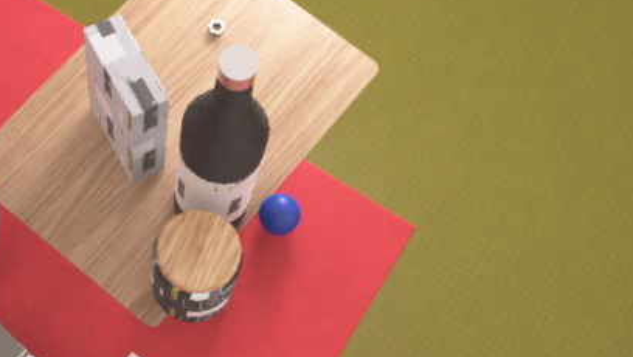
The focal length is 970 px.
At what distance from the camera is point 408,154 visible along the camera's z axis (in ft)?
5.863

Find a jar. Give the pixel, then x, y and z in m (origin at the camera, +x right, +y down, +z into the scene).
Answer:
(196, 266), at (-0.106, 0.077, 0.851)

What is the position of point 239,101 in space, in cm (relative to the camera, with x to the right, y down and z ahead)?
(-6.0, -5.9, 75.3)

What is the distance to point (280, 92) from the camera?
3.481ft

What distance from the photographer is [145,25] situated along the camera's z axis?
1.064 meters

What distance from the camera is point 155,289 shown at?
35.86 inches

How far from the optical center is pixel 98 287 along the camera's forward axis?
946mm

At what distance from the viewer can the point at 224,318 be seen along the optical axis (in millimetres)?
957

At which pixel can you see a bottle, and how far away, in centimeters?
[222, 142], 79.4 centimeters

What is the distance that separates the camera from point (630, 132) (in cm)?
188.0

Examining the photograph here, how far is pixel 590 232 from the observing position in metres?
1.790
